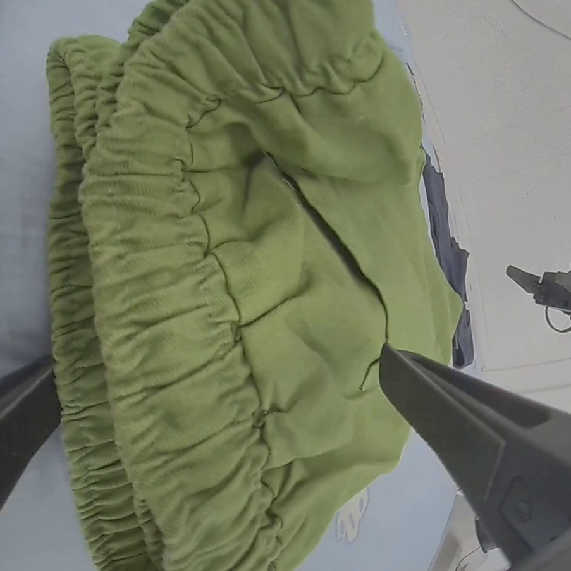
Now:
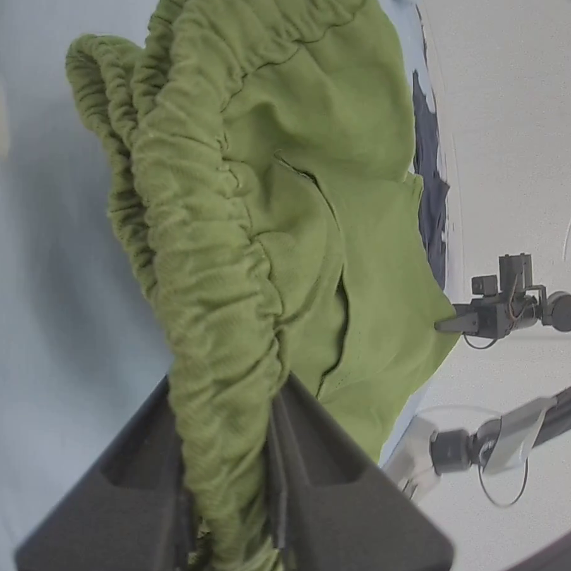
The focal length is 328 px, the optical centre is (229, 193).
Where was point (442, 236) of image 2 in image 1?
[465, 305]
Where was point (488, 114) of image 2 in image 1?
[492, 164]
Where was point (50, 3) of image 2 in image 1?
[6, 226]
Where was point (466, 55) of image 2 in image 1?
[462, 106]
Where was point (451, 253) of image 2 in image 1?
[471, 311]
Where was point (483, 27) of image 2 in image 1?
[475, 75]
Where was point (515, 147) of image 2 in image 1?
[523, 194]
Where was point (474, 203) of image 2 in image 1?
[489, 257]
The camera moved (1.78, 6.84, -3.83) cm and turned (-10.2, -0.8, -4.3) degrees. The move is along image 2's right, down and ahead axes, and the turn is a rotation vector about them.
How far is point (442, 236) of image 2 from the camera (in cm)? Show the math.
In image 1: (465, 305)
Lens distortion: too large to triangulate
Depth ≈ 62.4 cm
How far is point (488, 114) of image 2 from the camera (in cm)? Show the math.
In image 1: (492, 164)
Lens distortion: too large to triangulate
Depth ≈ 80.1 cm
